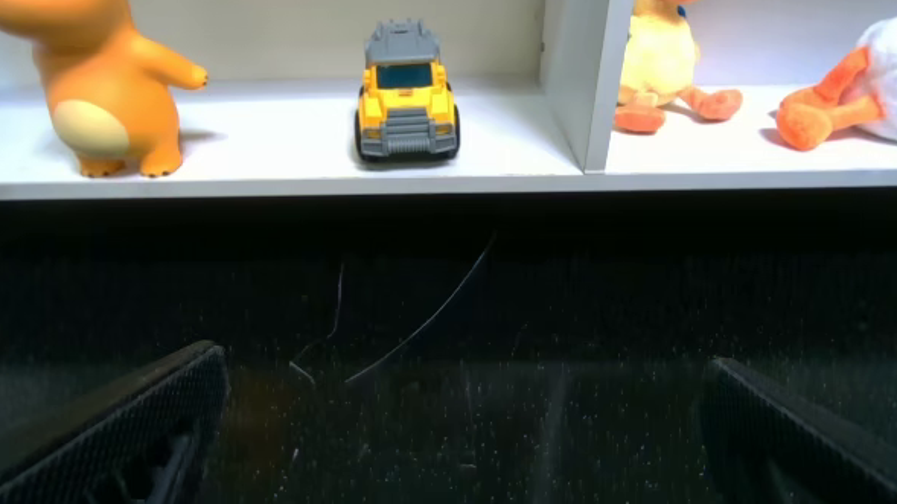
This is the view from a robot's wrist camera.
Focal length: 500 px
In the left-right direction, how far is the yellow plush duck at pixel [663, 55] from the fingers, in inches? Answer in JSON. Count right as positive.
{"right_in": 5.3}
how much do we translate the arm in the plane at right angles to the fingers to target the yellow truck at pixel [408, 124]
Answer in inches. Answer in JSON. Positive means right and up.
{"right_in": -1.2, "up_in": 0.1}
Is the white duck at pixel [871, 95] to the gripper's left or to its right? Answer in JSON.
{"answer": "right"}
How far forward of the tool tip is the yellow plush duck at pixel [663, 55], along the tool axis, in inches? Answer in JSON.
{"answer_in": 11.5}
What's the approach-axis offset to the yellow truck at pixel [408, 124] from the fingertips, in inches? Answer in JSON.
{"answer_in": 8.2}
